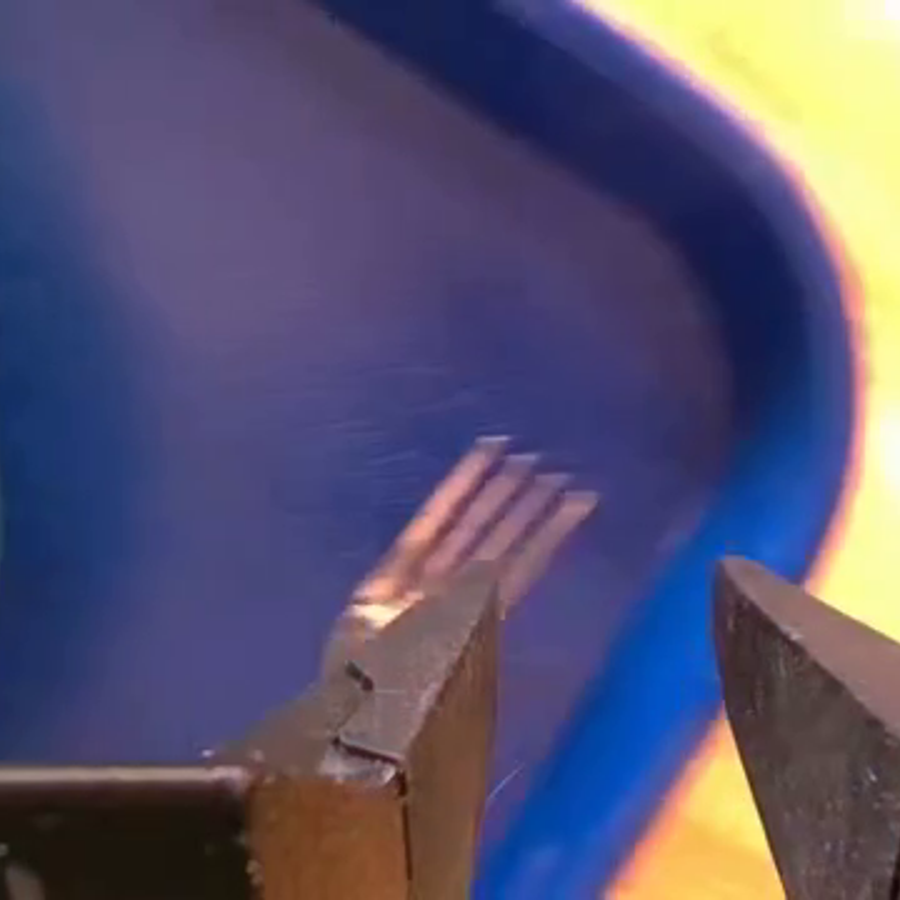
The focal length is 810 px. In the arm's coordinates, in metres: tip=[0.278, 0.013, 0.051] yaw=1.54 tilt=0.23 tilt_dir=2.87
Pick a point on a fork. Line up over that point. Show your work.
Fork: at (501, 516)
Spot straight below the gripper: (572, 499)
Error right in the image ≈ -0.015 m
Error up in the image ≈ -0.003 m
Image right, in the arm's axes = (cos(yaw), sin(yaw)) = (cos(1.54), sin(1.54)) = (0.031, 1.000)
Image up, in the arm's axes = (-sin(yaw), cos(yaw)) = (-1.000, 0.031)
Move = error right · image right + error up · image up = -0.015 · (0.031, 1.000) + (-0.003) · (-1.000, 0.031) = (0.003, -0.015) m
New position = tip + move = (0.278, 0.013) + (0.003, -0.015) = (0.281, -0.002) m
Length of the move = √(0.003² + (-0.015)²) = 0.015 m
Lined up to begin with (within 0.02 m)? 0.015 < 0.02, so yes
